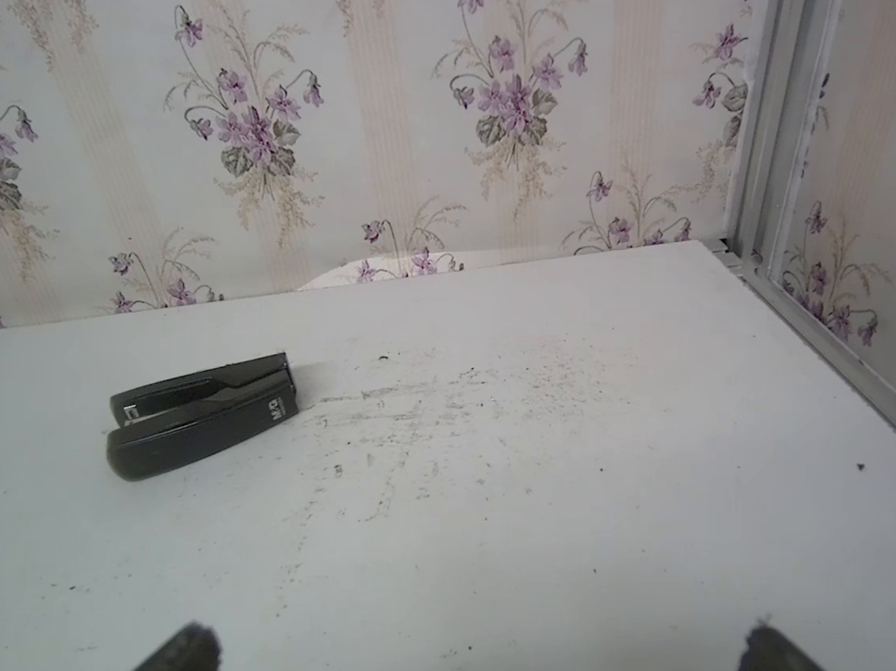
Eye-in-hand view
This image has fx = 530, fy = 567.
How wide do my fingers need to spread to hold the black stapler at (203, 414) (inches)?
roughly 2.0 inches
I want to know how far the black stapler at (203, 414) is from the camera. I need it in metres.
0.306 metres from the camera.
